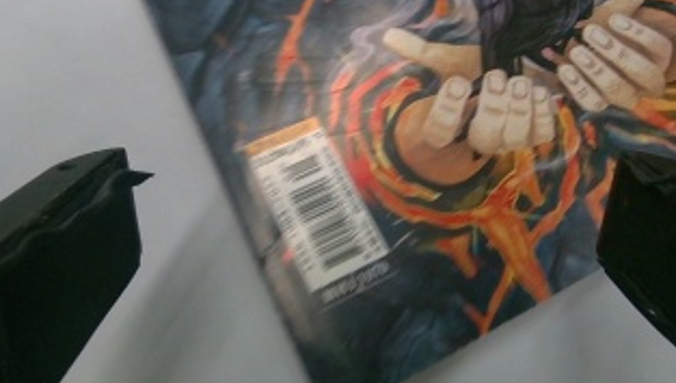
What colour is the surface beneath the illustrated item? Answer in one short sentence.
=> The surface is a pale grey-white.
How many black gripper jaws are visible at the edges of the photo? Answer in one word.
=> Two
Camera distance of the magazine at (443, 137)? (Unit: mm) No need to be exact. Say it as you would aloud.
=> one hundred thirty-one millimetres
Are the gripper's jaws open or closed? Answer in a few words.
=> Open, spread apart
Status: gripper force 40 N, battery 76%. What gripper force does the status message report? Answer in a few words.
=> 40 N
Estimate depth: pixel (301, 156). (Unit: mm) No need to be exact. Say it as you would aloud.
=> one hundred twenty-eight millimetres
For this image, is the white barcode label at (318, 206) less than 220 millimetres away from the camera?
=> yep
